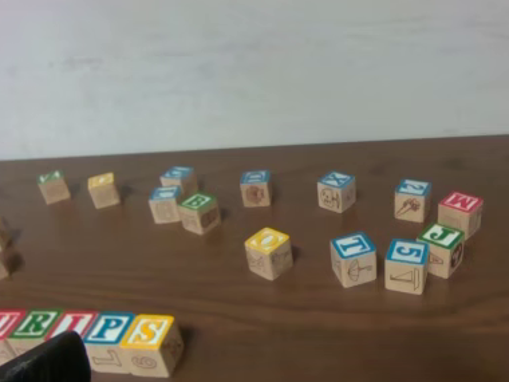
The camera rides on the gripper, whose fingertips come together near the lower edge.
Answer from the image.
[request] How far must you still advance to be level with the cube located at x=406, y=258?
[a] 22 cm [b] 48 cm [c] 10 cm [d] 5 cm
[reply] a
[request] Relative to the gripper, is the cube located at x=406, y=258 on the left?
[a] No [b] Yes
[reply] a
